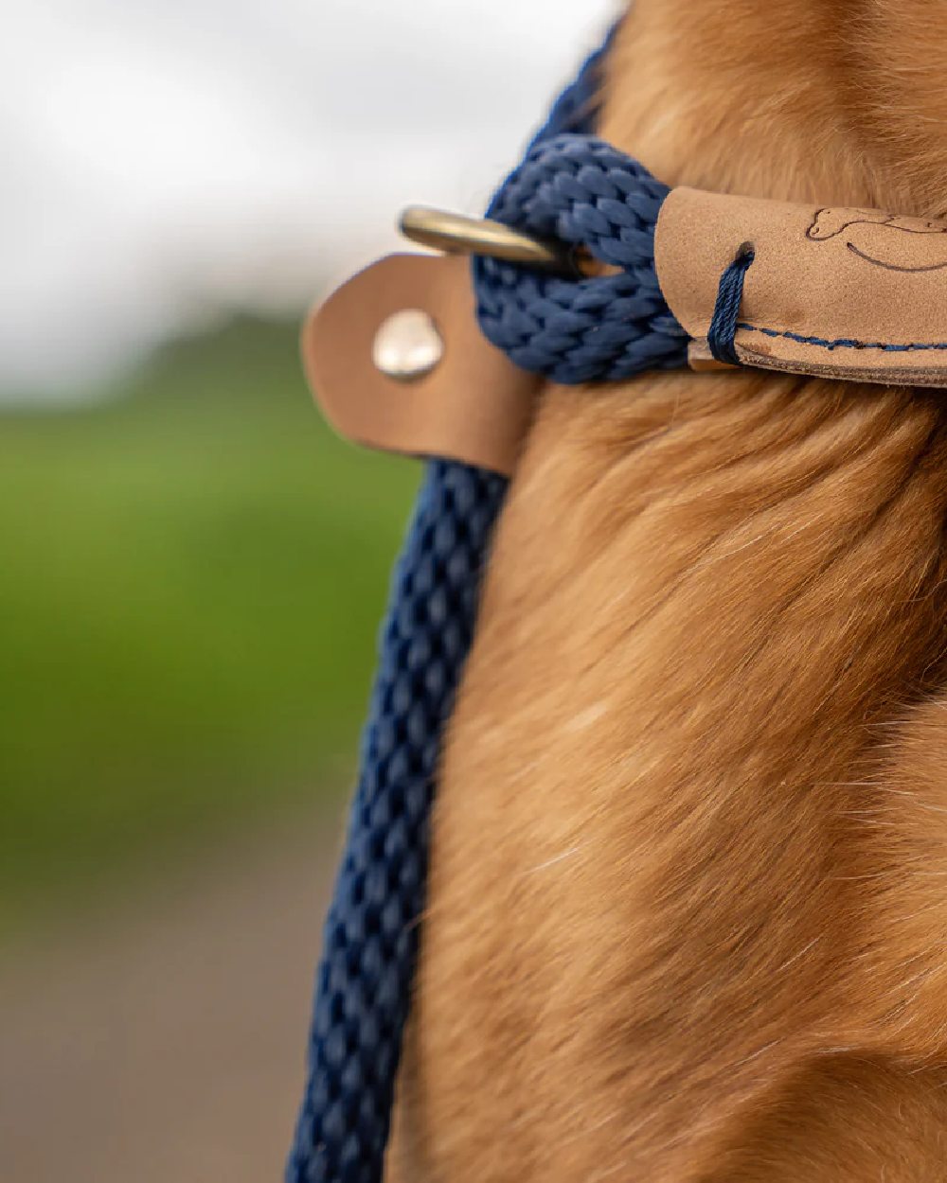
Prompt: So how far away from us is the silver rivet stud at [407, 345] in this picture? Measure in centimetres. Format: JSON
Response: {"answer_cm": 28.5}

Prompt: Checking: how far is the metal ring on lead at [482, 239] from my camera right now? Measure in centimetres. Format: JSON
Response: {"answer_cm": 26.6}

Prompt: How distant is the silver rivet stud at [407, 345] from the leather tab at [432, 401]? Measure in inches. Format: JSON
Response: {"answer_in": 0.4}

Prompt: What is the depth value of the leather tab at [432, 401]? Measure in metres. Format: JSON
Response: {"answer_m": 0.283}

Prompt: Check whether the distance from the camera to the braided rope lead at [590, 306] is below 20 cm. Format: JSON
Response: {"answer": false}

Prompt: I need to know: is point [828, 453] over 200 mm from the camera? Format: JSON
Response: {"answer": true}

